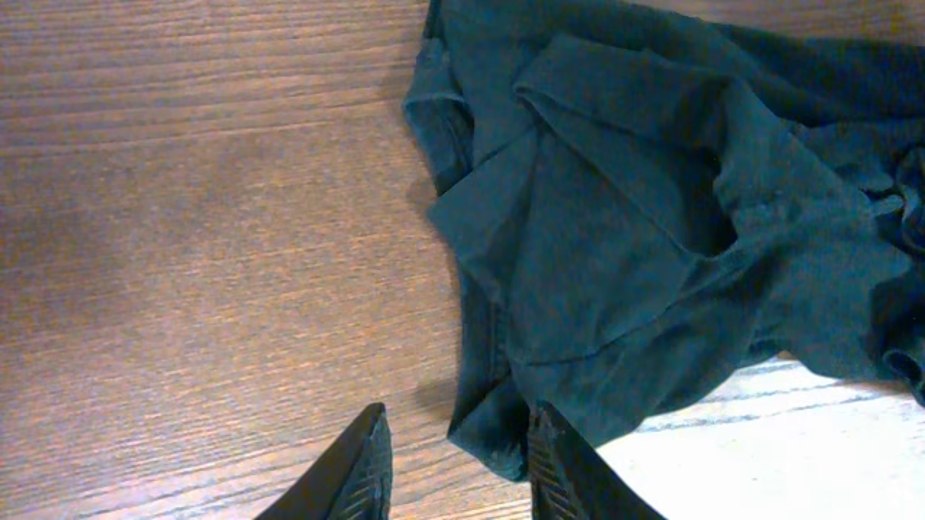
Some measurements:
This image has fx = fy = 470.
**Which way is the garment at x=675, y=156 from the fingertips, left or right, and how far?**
Right by 9.4 centimetres.

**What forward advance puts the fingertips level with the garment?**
13.5 centimetres.

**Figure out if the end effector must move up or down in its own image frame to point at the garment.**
Up.

